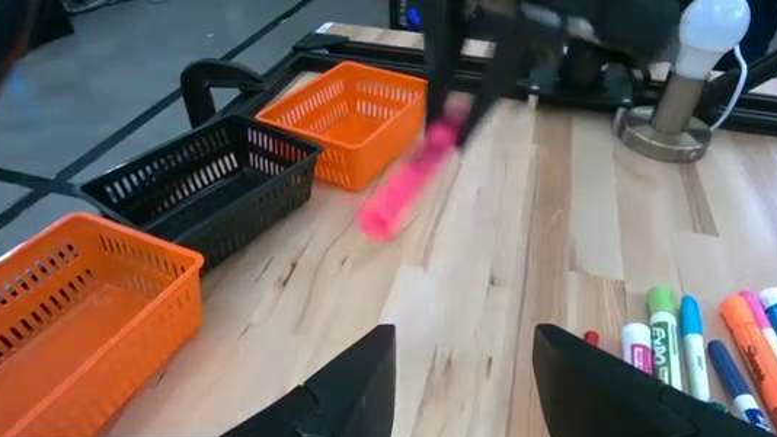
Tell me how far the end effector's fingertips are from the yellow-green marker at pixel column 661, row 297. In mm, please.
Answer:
283 millimeters.
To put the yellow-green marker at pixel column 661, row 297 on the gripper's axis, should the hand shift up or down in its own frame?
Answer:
Down.
